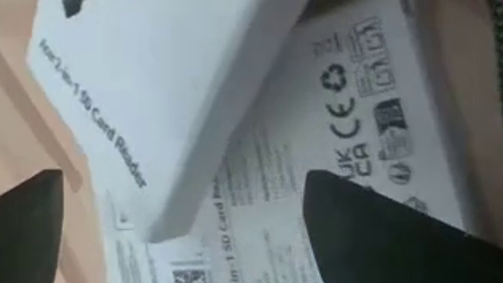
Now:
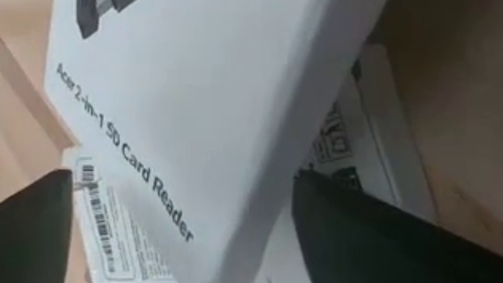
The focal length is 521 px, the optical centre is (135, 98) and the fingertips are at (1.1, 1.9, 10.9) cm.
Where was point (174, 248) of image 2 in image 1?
[134, 196]
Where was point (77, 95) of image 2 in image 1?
[57, 66]
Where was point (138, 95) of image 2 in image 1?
[113, 68]
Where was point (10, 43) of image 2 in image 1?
out of view
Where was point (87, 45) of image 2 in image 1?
[69, 24]
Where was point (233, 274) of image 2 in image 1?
[179, 211]
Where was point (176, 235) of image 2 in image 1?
[131, 184]
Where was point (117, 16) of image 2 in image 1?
[98, 1]
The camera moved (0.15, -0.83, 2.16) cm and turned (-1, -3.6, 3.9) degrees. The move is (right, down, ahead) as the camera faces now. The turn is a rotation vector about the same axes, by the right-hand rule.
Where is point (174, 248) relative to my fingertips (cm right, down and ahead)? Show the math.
Match in image 1: (134, 196)
Lens distortion: small
Without the rotation = (134, 196) rotated by (1, 3.6, -3.9) degrees = (173, 186)
Parallax in y = 186 - 248 = -62 px
Pixels from centre = 186 - 98 = 88 px
Depth = (focal length * move down - pixels from centre * move ahead) / parallax = (521 * (-0.83) - 88 * 2.16) / (-62) = (-432.43 - 190.08) / (-62) = -622.51 / (-62) = 10.0 cm
Right of the camera = (x - centre x) * depth / focal length = (174 - 135) * 10.0 / 521 = 0.7 cm
Down from the camera = (y - centre y) * depth / focal length = (248 - 98) * 10.0 / 521 = 2.9 cm
Offset = (right, down, depth) - fingertips = (0.7, 2.9, 10.0) - (1.1, 1.9, 10.9) = (-0.4, 1.0, -0.9) cm
Between the fingers? yes
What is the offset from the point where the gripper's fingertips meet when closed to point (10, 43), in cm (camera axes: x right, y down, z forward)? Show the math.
Match in image 1: out of view, so can't triangulate
Depth ~ 25.8 cm
Right of the camera = (x - centre x) * depth / focal length = (10 - 135) * 25.8 / 521 = -6.2 cm
Down from the camera = (y - centre y) * depth / focal length = (43 - 98) * 25.8 / 521 = -2.7 cm
Offset = (right, down, depth) - fingertips = (-6.2, -2.7, 25.8) - (1.1, 1.9, 10.9) = (-7.3, -4.6, 14.9) cm
Between the fingers? no
